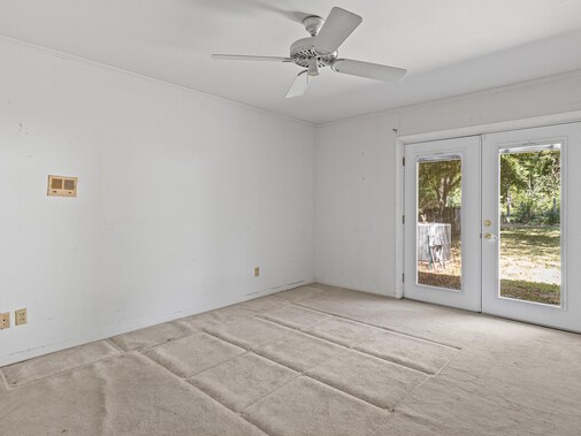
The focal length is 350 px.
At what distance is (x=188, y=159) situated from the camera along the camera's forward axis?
383 centimetres

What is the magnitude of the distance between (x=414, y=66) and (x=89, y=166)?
3.01 metres

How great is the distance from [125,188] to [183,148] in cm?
74

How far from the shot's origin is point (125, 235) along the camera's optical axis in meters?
3.39

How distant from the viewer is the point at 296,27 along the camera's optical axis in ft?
7.83

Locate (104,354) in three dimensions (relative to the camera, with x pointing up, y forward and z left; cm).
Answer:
(-110, 292, 150)

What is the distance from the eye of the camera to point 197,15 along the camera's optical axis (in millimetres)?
2284

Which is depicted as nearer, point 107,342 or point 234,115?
point 107,342

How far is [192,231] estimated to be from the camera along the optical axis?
12.8ft

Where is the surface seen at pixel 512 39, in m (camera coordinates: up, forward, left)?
(1.33, 2.51, -1.65)

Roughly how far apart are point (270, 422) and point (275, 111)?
3.68 m

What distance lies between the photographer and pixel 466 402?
2.18 meters

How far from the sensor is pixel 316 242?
5.40 m

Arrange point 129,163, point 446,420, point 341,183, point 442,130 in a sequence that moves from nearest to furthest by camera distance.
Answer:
point 446,420 < point 129,163 < point 442,130 < point 341,183

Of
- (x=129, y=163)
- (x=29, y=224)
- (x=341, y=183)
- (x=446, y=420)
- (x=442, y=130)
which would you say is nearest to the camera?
(x=446, y=420)

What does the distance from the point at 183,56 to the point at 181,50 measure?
0.14 meters

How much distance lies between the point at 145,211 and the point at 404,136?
3133 mm

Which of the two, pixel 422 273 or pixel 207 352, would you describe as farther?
pixel 422 273

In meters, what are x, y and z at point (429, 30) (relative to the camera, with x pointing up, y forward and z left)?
(1.33, 2.40, -0.99)

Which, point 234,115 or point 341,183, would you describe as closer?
point 234,115

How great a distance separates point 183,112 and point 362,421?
10.8 feet

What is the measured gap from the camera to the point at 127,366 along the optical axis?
8.91ft

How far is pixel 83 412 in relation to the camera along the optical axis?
2147 millimetres
